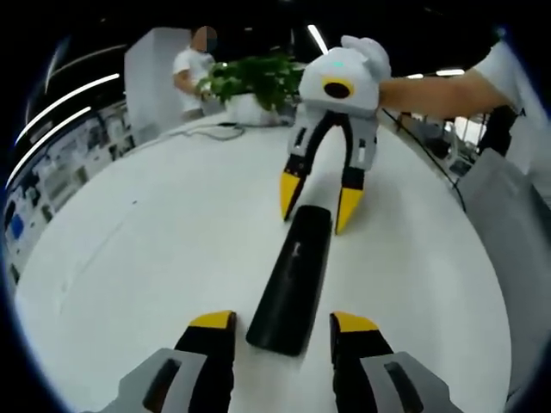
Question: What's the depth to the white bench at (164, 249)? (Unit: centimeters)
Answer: The white bench at (164, 249) sits about 17.0 cm away.

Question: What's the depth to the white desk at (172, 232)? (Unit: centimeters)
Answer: The white desk at (172, 232) sits about 19.0 cm away.

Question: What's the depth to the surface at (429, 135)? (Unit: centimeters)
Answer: The surface at (429, 135) sits about 274.9 cm away.

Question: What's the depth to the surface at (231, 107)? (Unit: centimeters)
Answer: The surface at (231, 107) sits about 56.8 cm away.

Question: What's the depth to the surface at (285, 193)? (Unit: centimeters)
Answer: The surface at (285, 193) sits about 18.6 cm away.

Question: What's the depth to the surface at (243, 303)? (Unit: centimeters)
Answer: The surface at (243, 303) sits about 13.3 cm away.

